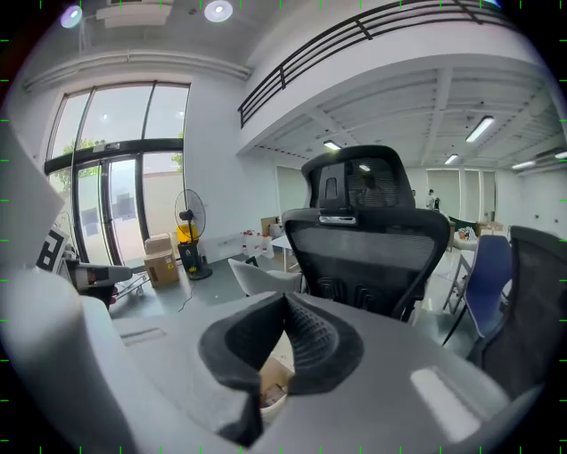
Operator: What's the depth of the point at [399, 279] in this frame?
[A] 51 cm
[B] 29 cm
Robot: [B]
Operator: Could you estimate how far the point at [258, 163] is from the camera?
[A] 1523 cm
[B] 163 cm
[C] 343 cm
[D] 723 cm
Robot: [C]
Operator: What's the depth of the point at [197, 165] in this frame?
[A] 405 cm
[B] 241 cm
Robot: [B]
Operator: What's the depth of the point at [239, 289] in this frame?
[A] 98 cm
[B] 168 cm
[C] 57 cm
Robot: [B]
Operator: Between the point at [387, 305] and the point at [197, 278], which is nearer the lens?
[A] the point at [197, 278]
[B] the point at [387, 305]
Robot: [B]
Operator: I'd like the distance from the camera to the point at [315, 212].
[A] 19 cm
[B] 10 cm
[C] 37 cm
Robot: [C]
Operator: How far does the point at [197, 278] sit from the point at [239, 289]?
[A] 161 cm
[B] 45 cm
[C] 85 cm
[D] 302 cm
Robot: [C]
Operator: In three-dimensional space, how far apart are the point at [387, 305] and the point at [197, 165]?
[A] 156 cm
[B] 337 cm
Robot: [B]
